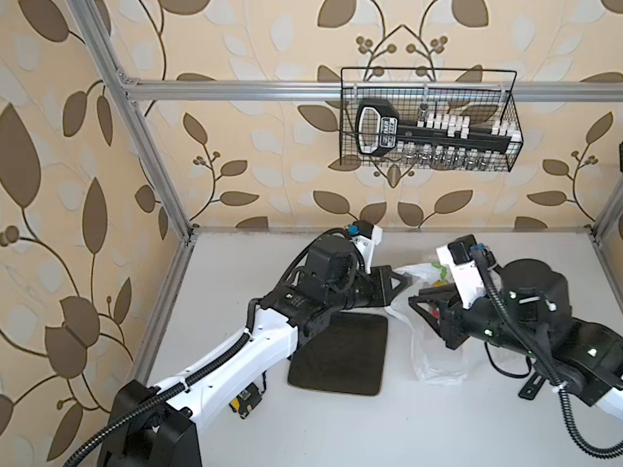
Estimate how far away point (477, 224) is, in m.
1.25
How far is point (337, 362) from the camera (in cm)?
95.4
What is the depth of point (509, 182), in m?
1.14
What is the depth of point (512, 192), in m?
1.17
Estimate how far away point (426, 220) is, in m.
1.25
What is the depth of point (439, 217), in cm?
123.9
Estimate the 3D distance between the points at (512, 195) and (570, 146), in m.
0.18
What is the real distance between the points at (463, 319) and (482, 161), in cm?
44.0
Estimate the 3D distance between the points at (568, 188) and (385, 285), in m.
0.73
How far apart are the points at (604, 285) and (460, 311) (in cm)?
72.7
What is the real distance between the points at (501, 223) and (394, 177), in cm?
34.9
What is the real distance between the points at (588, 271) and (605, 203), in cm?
19.4
